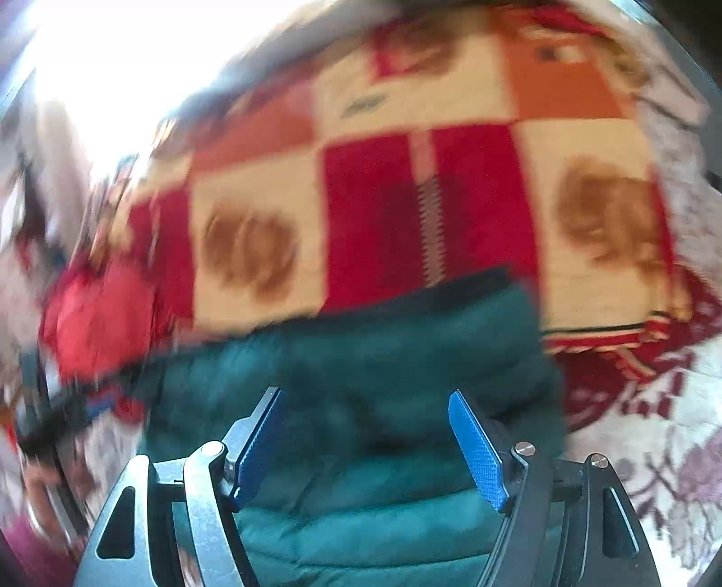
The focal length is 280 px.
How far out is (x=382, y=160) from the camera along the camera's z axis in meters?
0.316

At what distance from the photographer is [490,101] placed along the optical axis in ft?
0.824

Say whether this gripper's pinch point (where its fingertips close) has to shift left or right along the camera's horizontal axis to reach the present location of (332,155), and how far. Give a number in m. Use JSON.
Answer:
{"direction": "left", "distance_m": 0.042}

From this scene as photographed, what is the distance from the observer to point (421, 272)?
0.326 metres

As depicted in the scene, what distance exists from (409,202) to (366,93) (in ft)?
0.573

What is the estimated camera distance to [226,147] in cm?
35.9

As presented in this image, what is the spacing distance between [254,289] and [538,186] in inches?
16.75

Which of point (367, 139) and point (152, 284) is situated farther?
point (152, 284)

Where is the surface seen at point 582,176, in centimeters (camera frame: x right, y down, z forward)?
(27.3, -17.8, 23.1)

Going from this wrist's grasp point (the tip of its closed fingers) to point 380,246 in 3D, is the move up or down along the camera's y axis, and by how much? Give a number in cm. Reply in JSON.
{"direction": "up", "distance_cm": 12.7}

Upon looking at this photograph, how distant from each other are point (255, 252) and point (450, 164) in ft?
1.004

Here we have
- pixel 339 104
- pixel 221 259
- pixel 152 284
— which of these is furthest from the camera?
pixel 152 284

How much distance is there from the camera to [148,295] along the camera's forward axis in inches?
19.41

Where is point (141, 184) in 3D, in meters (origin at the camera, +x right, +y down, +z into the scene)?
(-0.514, -0.315, 0.436)

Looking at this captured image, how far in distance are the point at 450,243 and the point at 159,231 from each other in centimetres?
55.8

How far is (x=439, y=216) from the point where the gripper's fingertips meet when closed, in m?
0.262

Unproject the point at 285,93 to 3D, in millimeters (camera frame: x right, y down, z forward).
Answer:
(-118, -345, 309)

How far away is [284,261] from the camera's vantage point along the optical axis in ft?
1.256

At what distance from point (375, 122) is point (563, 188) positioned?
256 mm

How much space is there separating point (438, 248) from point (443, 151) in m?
0.127

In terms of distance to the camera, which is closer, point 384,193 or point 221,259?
point 384,193

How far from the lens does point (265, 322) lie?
1.323 ft

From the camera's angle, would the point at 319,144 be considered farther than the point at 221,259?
No

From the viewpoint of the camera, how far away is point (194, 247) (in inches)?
17.08

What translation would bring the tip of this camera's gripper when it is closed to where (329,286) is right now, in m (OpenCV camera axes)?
(-0.045, -0.081, 0.234)

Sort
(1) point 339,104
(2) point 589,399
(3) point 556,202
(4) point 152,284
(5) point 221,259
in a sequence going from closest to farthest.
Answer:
(2) point 589,399, (3) point 556,202, (1) point 339,104, (5) point 221,259, (4) point 152,284

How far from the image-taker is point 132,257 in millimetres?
492
